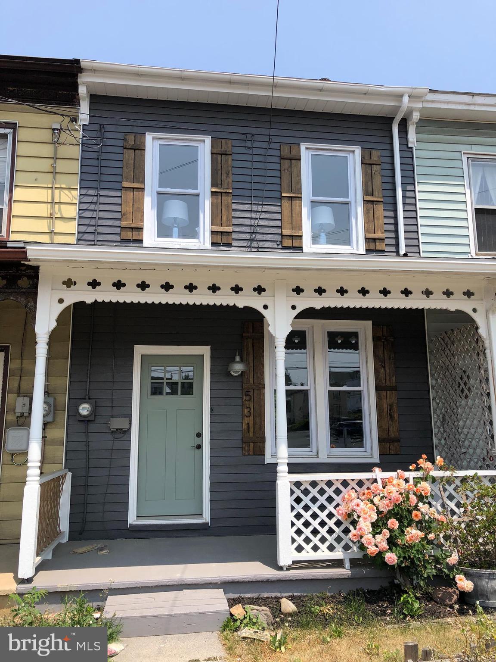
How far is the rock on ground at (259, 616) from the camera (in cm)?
395.9
